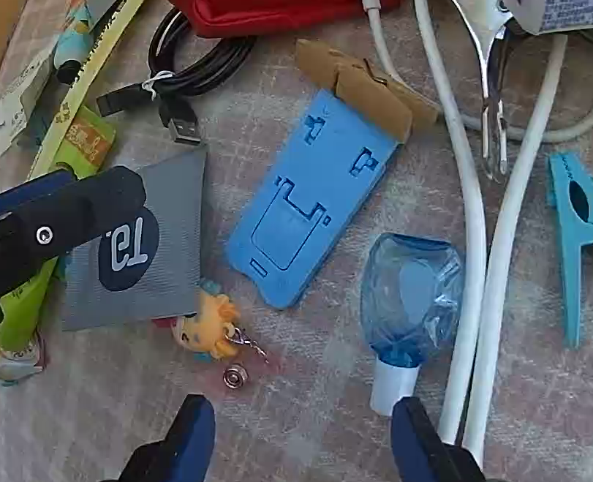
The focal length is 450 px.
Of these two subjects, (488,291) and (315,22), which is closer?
(488,291)

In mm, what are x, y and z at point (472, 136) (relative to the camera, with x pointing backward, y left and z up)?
(-133, -55, 34)

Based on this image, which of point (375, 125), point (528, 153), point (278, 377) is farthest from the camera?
point (278, 377)

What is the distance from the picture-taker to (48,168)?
0.229 metres

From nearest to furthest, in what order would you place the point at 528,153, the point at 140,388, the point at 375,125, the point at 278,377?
the point at 528,153 → the point at 375,125 → the point at 278,377 → the point at 140,388

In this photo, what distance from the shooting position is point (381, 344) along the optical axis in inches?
5.10

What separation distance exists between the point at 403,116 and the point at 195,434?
4.02 inches

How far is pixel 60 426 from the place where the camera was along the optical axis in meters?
0.235

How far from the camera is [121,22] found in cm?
21.3

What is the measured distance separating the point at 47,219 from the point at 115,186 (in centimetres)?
2.6

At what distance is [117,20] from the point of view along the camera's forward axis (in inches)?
8.40

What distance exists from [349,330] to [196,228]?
0.069m

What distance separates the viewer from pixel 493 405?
122mm

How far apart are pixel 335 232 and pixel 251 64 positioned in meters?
0.085

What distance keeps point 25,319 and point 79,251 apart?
0.080 meters

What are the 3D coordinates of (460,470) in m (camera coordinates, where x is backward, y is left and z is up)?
(-0.079, -0.034, -0.046)

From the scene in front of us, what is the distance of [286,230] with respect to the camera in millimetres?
157

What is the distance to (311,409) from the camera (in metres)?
0.153

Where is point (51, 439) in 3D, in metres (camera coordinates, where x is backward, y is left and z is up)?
(-0.240, 0.161, -0.124)

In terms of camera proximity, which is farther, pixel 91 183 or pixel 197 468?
pixel 91 183

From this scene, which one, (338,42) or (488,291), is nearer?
(488,291)

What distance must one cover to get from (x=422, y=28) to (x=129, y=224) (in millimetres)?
136

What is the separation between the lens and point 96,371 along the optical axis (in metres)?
0.216
